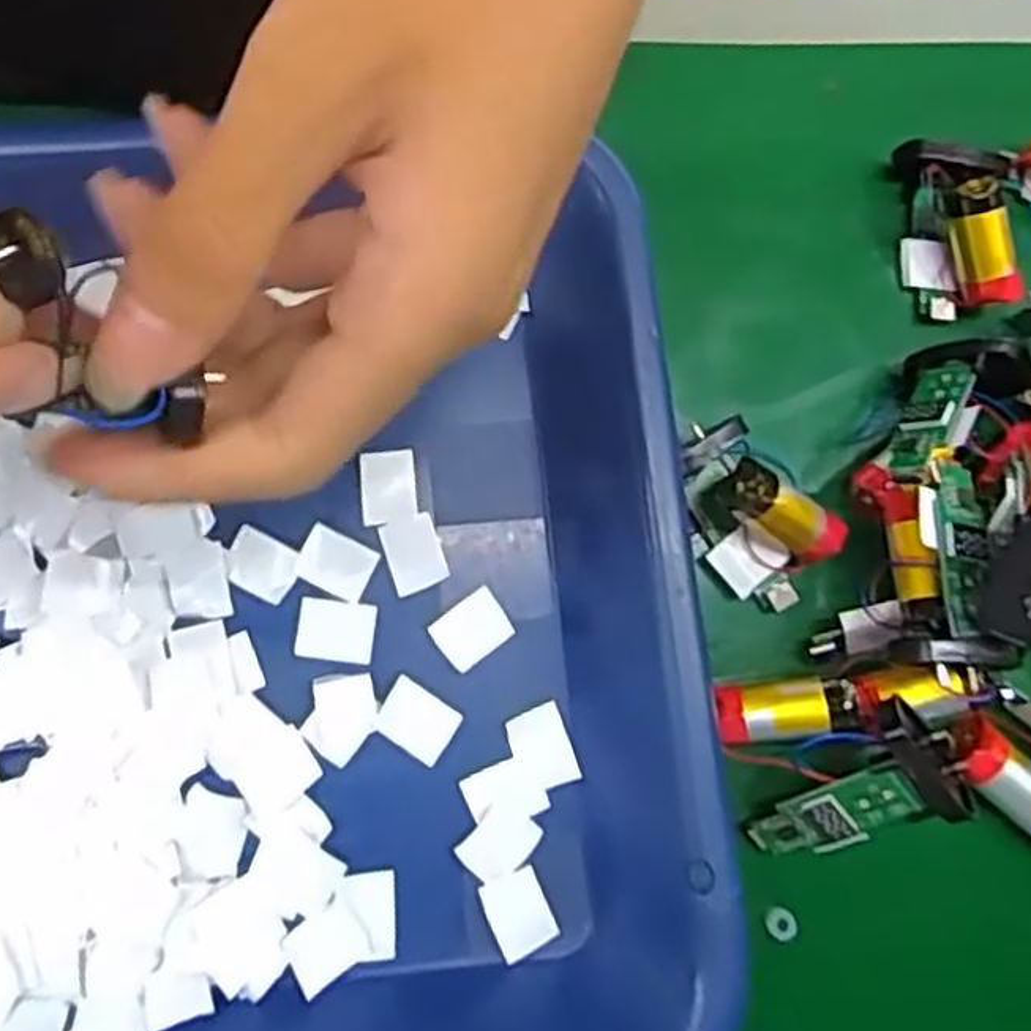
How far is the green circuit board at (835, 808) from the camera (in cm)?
25.8
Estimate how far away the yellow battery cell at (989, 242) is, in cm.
29.9
